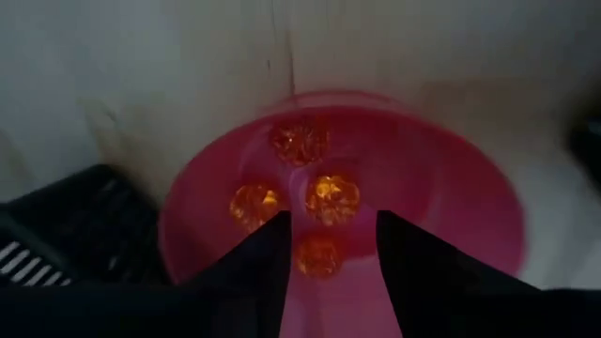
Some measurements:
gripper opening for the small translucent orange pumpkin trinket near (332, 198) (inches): 1
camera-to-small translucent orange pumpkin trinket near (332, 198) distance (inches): 5
